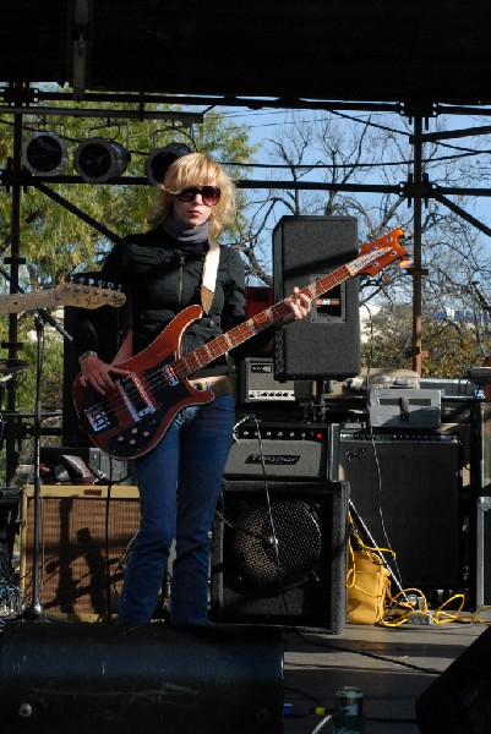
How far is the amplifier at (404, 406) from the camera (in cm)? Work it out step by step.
Edge pixels: (368, 407), (441, 410)
True size ~ 39.0 cm
Size in the image = sqrt((441 - 368)**2 + (410 - 407)**2) = 73 px
Focal length ~ 1130 px
Depth = focal length * true size / size in the image = 1130 * 39.0 / 73 = 603.7 cm
